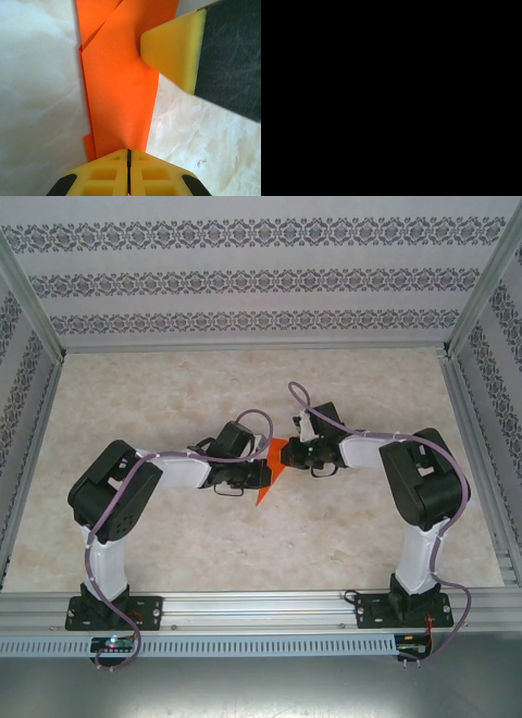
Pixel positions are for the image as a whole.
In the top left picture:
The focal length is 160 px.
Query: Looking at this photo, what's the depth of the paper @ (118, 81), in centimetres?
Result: about 8.9 centimetres
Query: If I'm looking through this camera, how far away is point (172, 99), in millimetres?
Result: about 117 millimetres
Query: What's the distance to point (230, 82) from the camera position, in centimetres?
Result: about 6.6 centimetres
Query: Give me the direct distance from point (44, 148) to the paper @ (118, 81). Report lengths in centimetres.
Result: about 4.9 centimetres
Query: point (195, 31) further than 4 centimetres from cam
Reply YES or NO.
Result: YES
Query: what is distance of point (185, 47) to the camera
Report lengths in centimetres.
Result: about 6.6 centimetres
